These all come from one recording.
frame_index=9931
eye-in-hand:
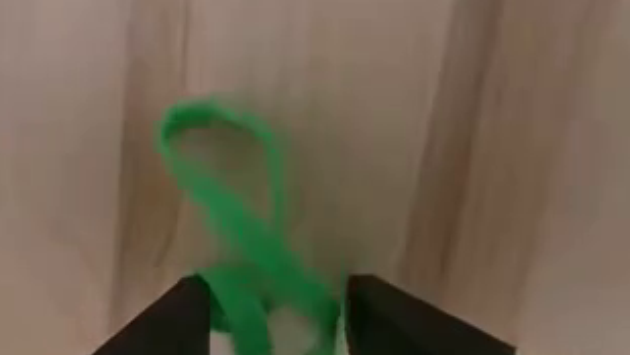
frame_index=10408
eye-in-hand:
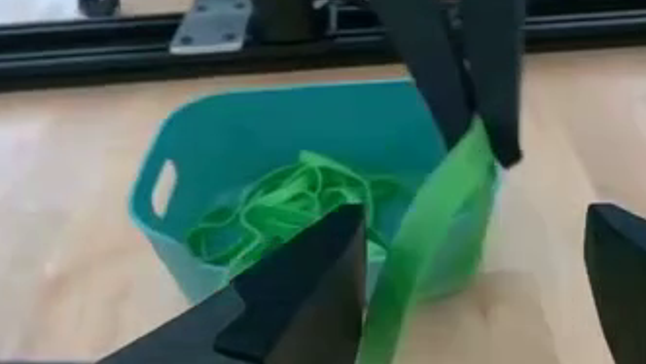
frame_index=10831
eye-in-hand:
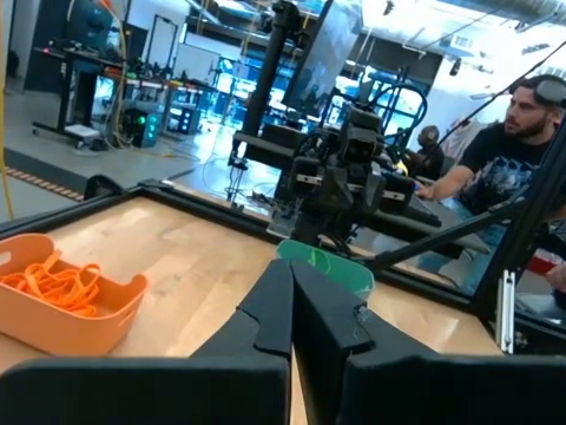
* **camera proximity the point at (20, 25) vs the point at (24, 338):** The point at (24, 338)
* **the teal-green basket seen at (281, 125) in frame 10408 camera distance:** 33.7 cm
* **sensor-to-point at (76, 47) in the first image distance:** 10.1 cm
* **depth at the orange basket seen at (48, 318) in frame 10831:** 30.7 cm
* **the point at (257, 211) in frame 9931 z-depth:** 10.9 cm
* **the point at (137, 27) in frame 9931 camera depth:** 10.0 cm
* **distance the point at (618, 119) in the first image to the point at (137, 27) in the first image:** 7.5 cm
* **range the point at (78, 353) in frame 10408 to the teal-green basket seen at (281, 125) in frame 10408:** 13.7 cm
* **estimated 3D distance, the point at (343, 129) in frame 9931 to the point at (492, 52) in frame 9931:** 2.5 cm
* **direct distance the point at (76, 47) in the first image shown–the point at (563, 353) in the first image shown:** 9.6 cm
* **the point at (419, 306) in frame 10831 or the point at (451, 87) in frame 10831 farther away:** The point at (451, 87) in frame 10831
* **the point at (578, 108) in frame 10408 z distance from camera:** 38.2 cm
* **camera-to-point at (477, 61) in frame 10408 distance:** 10.1 cm
